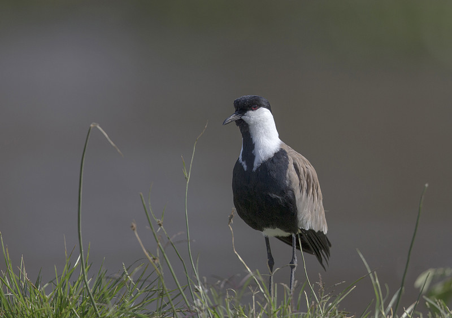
The bird at (277,186) sits 86 cm from the camera.
The vector from the bird at (277,186) to the spot at pixel (265,123) has a length of 8 cm.
The distance separating the spot at pixel (269,188) and the spot at pixel (263,225) is roughly 5 cm.
Looking through the camera, the spot at pixel (263,225) is about 88 cm away.
The spot at pixel (240,204) appears at a camera distance of 88 cm.
